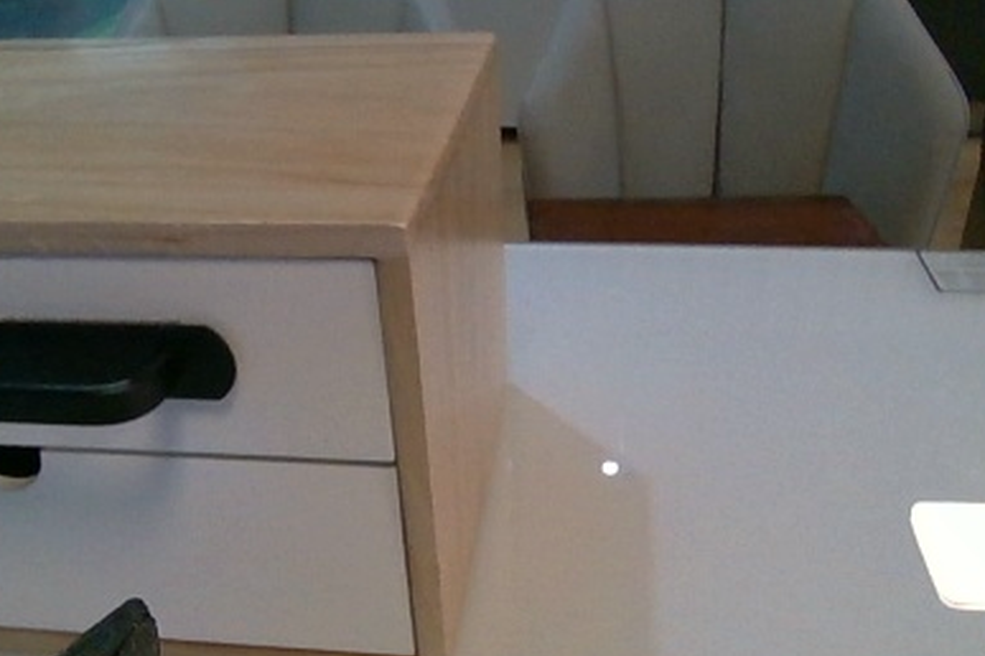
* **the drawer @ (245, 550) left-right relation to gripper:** left
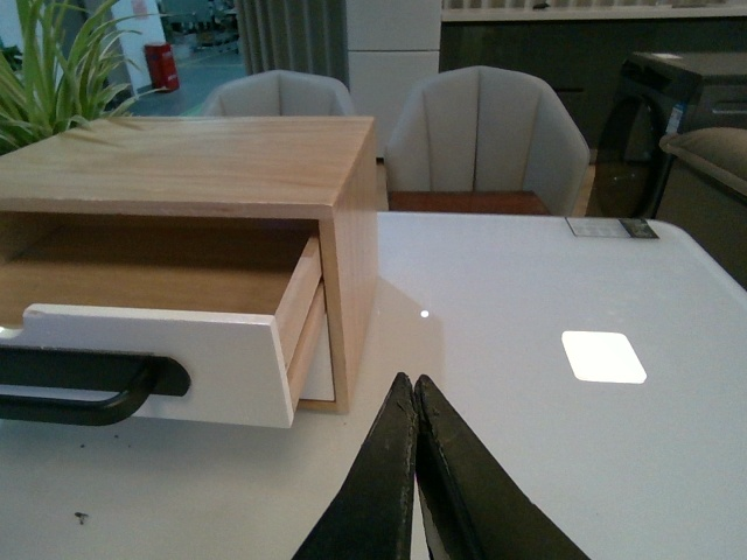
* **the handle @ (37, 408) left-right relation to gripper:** left
